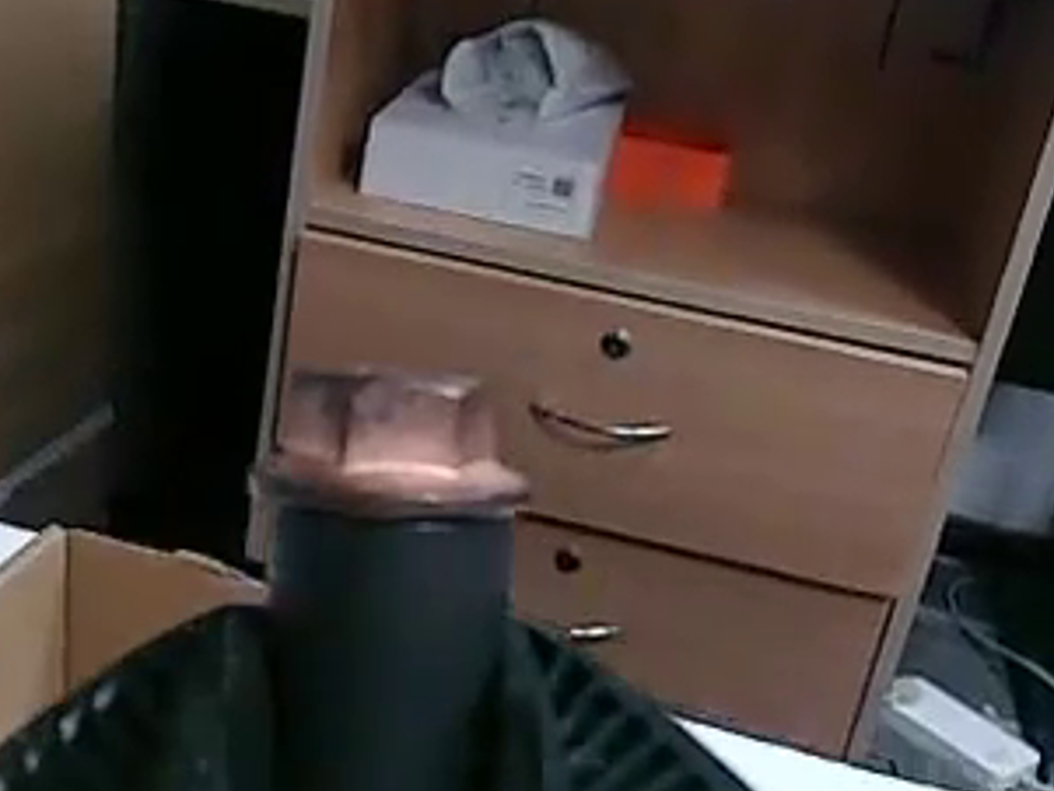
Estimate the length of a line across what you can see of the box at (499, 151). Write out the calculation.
Physical size ≈ 19.2 cm
Opposite edges: (374, 126), (604, 172)
Size in pixels = √((604 - 374)² + (172 - 126)²) = 235 px
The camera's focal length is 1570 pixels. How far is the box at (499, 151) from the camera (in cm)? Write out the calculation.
Depth = focal length × physical size / size in pixels = 1570 × 19.2 / 235 = 128.3 cm
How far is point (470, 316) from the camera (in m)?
1.228
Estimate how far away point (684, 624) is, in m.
1.274
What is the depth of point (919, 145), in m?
1.376
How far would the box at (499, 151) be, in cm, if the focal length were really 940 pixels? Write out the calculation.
Depth = focal length × physical size / size in pixels = 940 × 19.2 / 235 = 76.8 cm
